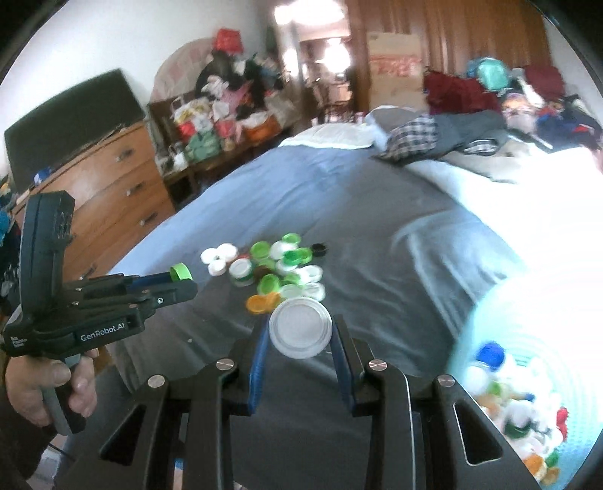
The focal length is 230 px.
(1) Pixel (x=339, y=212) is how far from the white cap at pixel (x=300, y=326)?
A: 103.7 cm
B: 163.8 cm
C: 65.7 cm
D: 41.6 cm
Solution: D: 41.6 cm
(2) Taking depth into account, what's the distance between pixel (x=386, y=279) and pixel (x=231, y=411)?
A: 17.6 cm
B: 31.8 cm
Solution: B: 31.8 cm
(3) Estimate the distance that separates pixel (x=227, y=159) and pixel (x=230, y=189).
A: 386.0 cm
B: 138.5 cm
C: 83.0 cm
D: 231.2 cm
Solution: C: 83.0 cm
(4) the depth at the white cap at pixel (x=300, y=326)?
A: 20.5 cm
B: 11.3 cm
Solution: B: 11.3 cm
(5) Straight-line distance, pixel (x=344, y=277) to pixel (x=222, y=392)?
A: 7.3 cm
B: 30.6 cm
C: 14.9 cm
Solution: B: 30.6 cm
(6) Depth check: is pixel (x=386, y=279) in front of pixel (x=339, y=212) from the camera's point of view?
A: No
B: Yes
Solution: B: Yes
